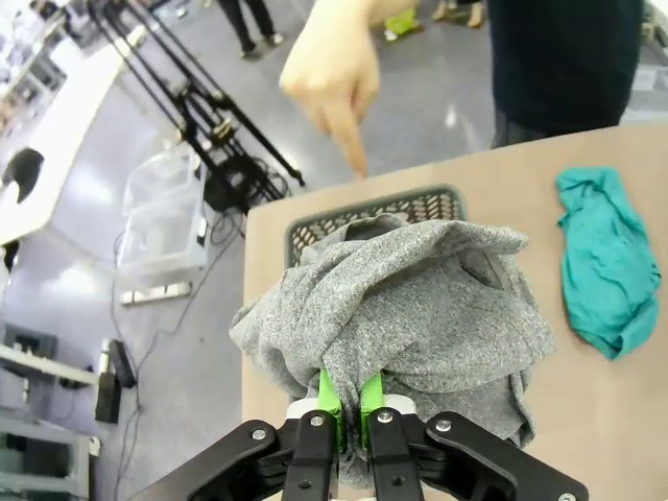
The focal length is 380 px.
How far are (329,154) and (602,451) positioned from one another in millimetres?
1695

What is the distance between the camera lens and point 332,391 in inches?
4.57

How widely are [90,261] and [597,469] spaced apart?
183.8 centimetres

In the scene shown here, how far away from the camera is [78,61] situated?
11.954 ft

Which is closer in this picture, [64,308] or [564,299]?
[564,299]

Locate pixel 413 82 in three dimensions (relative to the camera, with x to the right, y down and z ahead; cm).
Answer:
(42.9, -90.4, 185.3)

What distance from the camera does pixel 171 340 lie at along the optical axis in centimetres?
168.5

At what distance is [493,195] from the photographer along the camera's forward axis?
20.99 inches

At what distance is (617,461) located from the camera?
0.322 metres

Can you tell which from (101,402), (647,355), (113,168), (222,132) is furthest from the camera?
(113,168)

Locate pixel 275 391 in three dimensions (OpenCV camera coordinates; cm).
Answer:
(-8.4, 20.0, 51.6)

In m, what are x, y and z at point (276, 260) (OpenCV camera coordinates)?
(-0.093, 0.013, 0.610)

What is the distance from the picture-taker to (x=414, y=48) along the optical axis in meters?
1.972

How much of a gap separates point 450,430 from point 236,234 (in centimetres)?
181.5

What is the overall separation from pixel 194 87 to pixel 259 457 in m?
1.247

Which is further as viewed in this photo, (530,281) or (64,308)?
(64,308)

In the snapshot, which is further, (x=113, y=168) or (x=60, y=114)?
(x=113, y=168)

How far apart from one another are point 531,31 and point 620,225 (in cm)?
33.8

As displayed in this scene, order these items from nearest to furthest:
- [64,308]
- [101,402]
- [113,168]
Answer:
[101,402] < [64,308] < [113,168]

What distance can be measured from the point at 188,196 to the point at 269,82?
0.952m

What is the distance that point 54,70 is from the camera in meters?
3.876

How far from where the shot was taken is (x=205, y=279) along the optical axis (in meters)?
1.778

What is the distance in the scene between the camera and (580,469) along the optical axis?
1.110 feet
